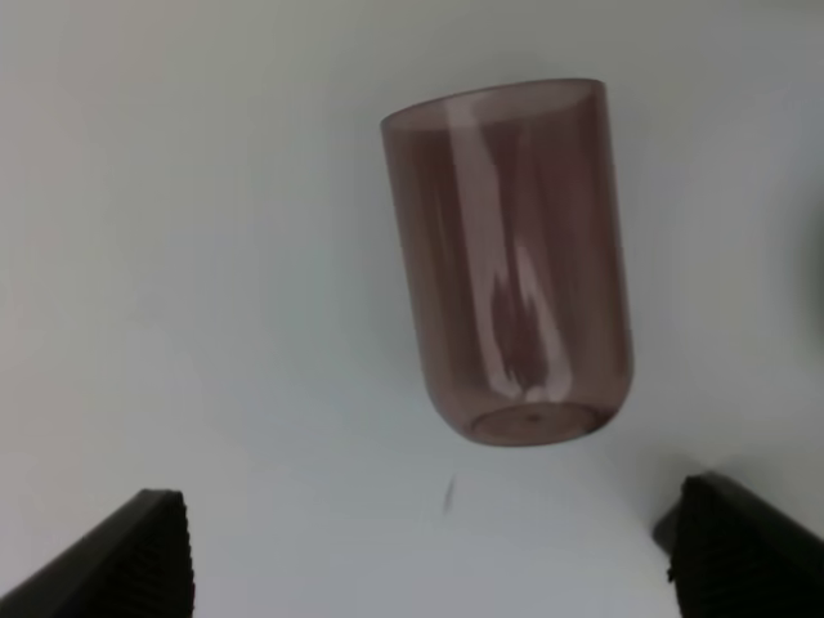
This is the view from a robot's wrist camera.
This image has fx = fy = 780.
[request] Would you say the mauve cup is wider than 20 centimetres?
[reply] no
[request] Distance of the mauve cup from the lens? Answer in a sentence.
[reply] The photo places the mauve cup at a depth of 22.1 centimetres.
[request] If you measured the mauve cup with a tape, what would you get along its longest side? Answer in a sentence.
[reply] Taking its longest dimension, the mauve cup measures about 10.7 centimetres.
